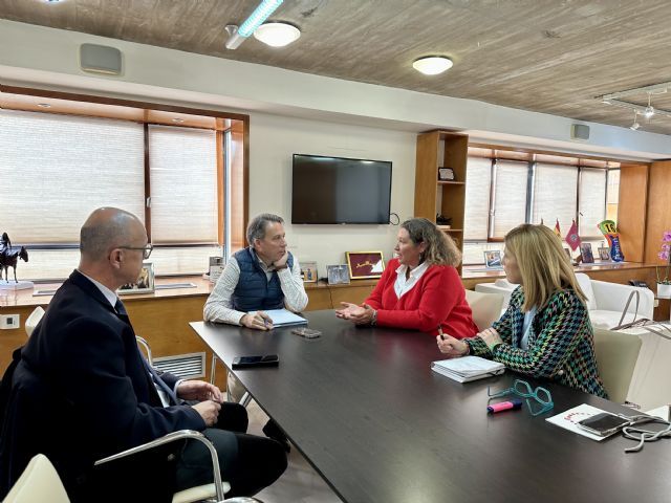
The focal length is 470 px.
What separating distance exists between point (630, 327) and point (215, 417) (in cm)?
278

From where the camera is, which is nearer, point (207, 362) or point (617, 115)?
point (207, 362)

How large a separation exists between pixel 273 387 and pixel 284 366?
0.22 m

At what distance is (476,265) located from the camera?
5.91 metres

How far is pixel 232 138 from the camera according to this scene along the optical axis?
4.23 metres

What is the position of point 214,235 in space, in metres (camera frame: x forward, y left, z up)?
(4.42, 1.14, 0.15)

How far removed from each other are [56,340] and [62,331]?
0.03 metres

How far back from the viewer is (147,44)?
321 centimetres

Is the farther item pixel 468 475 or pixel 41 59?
pixel 41 59

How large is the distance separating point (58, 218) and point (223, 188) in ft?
4.52

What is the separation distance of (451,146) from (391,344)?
10.6 ft

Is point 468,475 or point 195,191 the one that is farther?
point 195,191

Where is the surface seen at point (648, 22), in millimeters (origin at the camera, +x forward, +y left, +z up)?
(2787, -1861, 1362)

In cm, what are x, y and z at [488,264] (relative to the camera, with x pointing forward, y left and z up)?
(561, -183, -16)

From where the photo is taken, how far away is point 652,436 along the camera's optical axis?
4.33ft

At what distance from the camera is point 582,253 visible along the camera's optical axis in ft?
21.0

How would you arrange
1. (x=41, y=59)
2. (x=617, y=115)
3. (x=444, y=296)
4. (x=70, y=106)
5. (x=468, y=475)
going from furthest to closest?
(x=617, y=115) → (x=70, y=106) → (x=41, y=59) → (x=444, y=296) → (x=468, y=475)

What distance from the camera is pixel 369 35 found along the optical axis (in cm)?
302

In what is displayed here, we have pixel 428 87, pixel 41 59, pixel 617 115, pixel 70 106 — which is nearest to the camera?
pixel 41 59

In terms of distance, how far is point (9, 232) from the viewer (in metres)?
3.67

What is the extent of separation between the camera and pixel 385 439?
4.23 feet

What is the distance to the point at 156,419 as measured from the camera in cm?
143

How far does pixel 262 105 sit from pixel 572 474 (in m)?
3.34
